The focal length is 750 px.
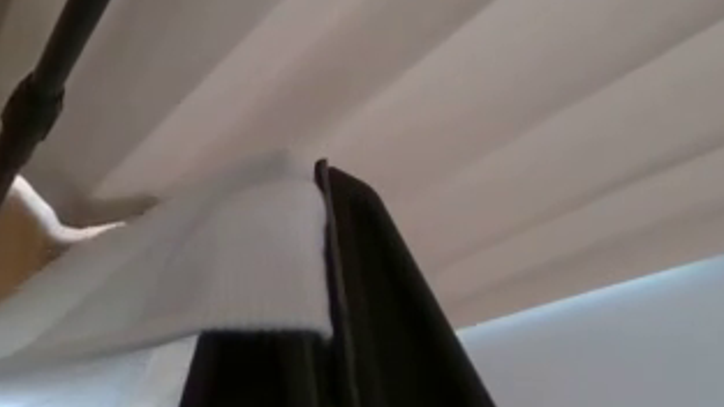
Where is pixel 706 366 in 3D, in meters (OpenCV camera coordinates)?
(0.470, 0.227, 1.107)

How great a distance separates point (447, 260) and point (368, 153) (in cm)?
33.9

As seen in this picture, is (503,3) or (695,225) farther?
(695,225)

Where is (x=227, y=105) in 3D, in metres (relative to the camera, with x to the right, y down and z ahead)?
(-0.174, -0.126, 0.967)

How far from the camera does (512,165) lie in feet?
3.270

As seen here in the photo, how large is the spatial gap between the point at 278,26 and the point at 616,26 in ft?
1.100

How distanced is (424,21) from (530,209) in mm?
397

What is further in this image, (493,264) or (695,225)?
(493,264)

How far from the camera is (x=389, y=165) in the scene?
3.416ft

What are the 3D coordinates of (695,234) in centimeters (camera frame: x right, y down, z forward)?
(43.8, 4.3, 107.2)

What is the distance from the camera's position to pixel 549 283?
1.294 meters

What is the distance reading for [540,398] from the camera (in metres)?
1.342

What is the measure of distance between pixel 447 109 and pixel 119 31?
1.343 ft

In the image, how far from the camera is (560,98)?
2.850 feet

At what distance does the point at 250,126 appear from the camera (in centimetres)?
101.4

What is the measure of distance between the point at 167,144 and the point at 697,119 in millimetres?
662

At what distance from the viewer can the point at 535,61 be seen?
0.825 m

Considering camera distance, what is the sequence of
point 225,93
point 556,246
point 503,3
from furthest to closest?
point 556,246 → point 225,93 → point 503,3

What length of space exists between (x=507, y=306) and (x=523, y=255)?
21.7cm

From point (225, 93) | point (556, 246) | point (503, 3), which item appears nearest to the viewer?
point (503, 3)

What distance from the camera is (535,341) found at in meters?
1.395

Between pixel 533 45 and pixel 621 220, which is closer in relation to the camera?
pixel 533 45

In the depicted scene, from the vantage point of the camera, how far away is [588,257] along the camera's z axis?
1179mm
